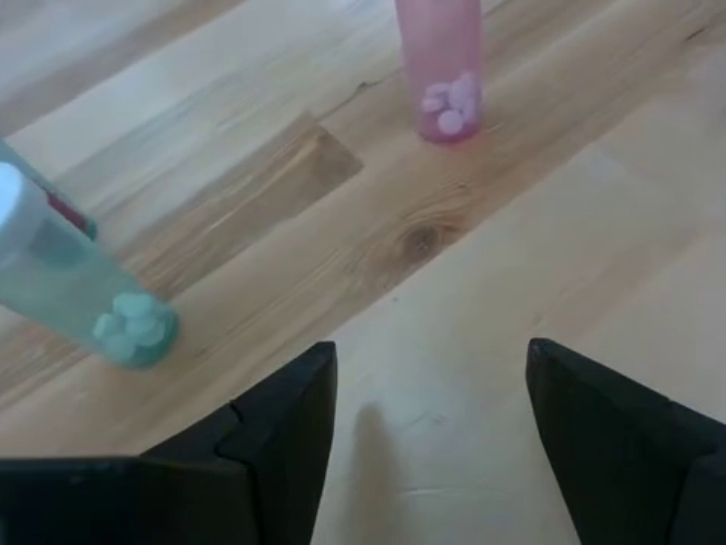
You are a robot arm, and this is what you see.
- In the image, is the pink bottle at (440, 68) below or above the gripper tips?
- Above.
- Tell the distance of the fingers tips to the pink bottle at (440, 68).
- ~8.6 cm.
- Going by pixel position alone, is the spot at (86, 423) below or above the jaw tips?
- Below.
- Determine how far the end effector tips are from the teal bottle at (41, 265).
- ~8.7 cm.
